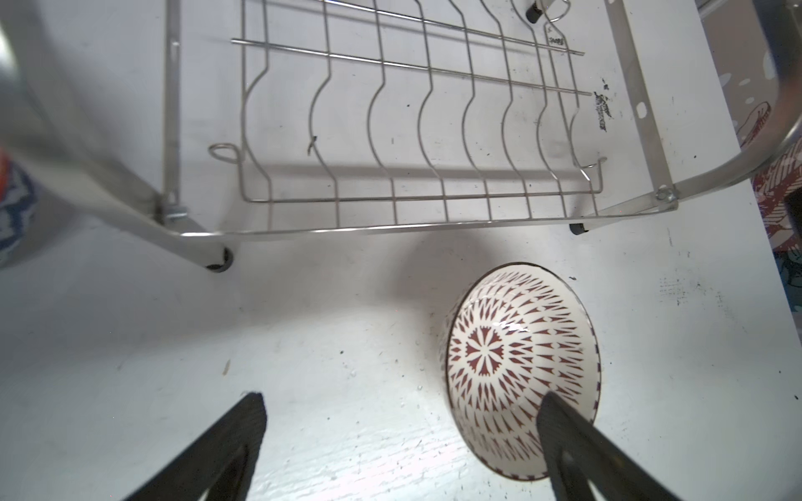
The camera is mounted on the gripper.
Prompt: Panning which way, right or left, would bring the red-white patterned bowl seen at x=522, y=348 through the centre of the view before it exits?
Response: right

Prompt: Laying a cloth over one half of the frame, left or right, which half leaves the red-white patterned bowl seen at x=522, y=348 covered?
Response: right

